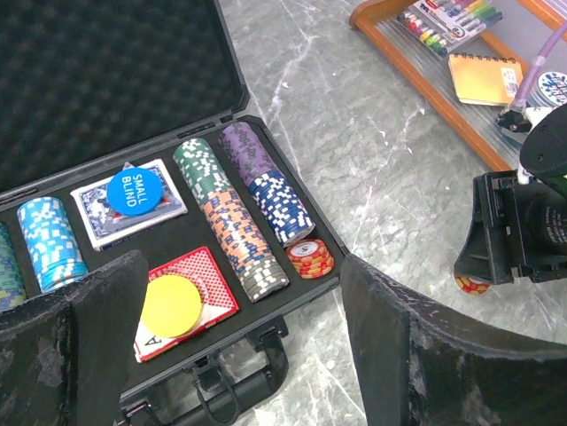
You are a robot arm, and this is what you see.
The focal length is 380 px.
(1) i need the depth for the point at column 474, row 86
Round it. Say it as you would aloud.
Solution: fifty-five centimetres
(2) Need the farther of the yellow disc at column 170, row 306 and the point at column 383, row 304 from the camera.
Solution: the yellow disc at column 170, row 306
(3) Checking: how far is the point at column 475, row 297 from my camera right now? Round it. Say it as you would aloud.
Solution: forty-three centimetres
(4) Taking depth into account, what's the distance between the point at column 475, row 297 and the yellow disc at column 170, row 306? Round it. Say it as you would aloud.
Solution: thirty-three centimetres
